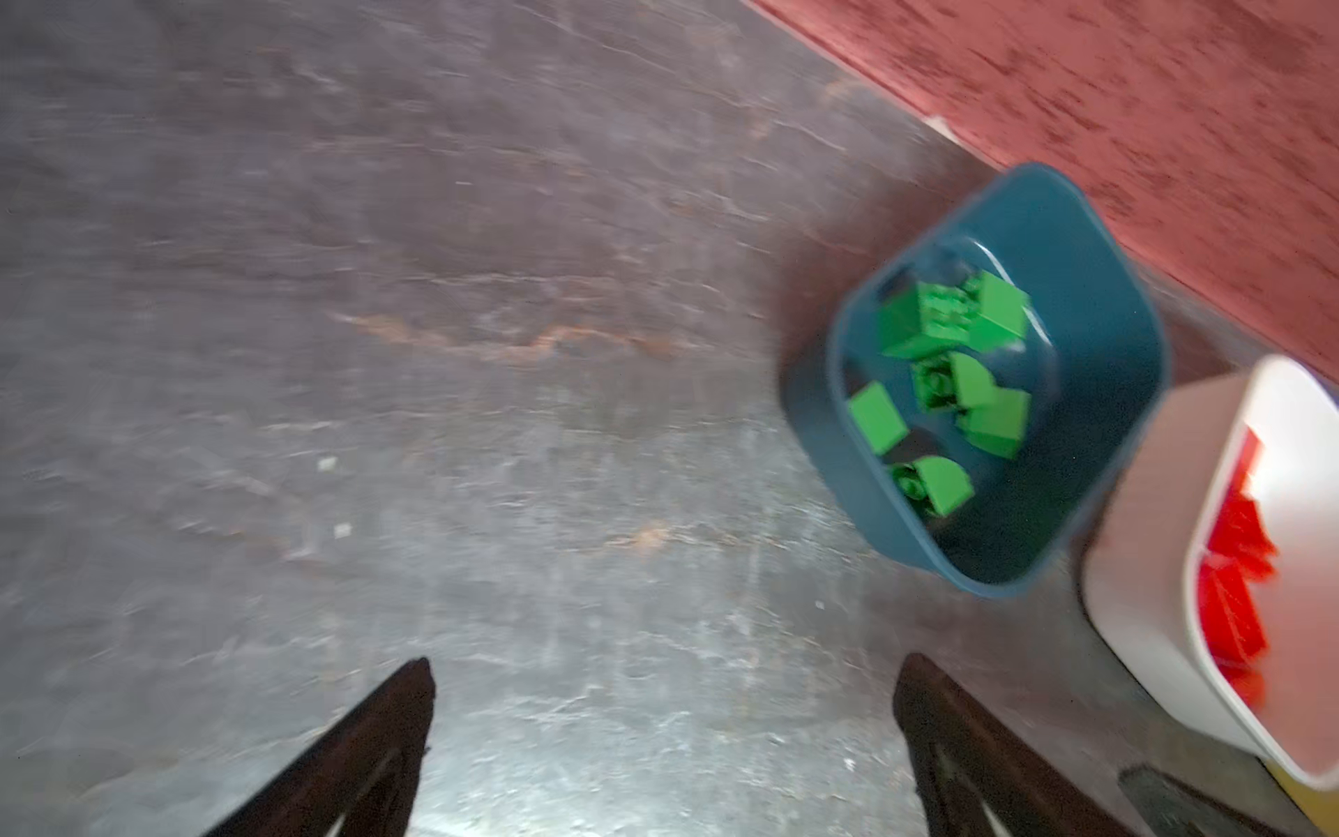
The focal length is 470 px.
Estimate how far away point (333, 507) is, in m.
0.212
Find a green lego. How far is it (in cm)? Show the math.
Position in the image: (876, 416)
Endpoints: (861, 389), (894, 445)
Apparent size = √((894 − 861)² + (445 − 389)²) = 65 px
True size ≈ 3.5 cm
Depth = focal length × true size ÷ apparent size = 470 × 3.5 ÷ 65 = 25.3 cm
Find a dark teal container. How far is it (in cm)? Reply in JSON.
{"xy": [1090, 361], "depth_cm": 33.0}
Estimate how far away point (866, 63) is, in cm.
37.5
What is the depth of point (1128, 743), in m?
0.320
